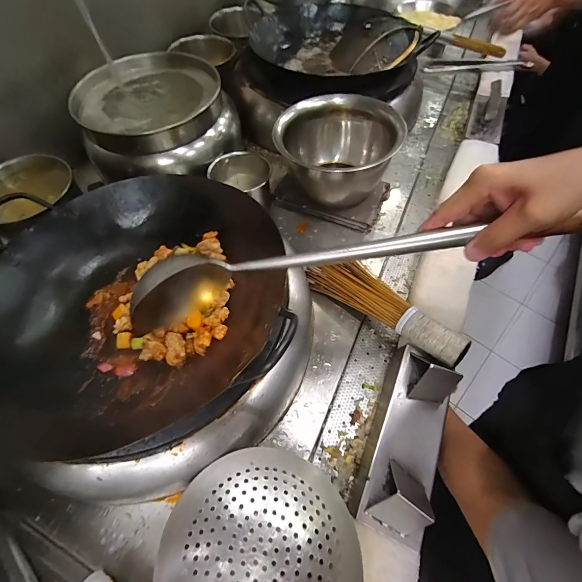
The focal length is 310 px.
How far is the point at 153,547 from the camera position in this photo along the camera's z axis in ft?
1.353

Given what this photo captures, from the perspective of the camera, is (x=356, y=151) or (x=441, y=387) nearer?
(x=441, y=387)

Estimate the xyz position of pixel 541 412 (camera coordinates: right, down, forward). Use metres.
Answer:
(0.401, 0.195, 0.499)

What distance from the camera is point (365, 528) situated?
0.385 m

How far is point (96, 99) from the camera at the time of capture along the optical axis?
0.660m

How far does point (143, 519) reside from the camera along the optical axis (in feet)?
1.432

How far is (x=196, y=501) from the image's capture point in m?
0.406

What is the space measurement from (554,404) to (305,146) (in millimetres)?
679

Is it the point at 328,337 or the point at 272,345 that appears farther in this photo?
the point at 328,337

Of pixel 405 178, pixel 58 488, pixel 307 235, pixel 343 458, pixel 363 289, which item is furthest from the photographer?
pixel 405 178

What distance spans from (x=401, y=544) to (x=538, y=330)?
130.5cm

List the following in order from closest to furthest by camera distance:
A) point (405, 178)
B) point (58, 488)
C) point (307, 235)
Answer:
1. point (58, 488)
2. point (307, 235)
3. point (405, 178)

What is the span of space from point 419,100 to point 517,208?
737 mm

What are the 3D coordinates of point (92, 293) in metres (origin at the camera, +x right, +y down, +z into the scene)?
(-0.336, 0.004, 0.526)

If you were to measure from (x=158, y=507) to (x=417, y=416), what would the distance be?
0.392 meters

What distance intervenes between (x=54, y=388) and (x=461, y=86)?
1.254 m

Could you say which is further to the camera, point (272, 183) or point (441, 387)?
point (272, 183)

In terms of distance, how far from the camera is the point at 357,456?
0.467 meters

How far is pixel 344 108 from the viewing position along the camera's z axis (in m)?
0.693

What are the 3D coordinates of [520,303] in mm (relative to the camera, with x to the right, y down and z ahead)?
(989, 54, 1339)

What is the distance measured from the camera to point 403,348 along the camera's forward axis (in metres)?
0.527

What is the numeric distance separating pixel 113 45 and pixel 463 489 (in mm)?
1649

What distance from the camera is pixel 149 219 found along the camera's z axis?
565mm
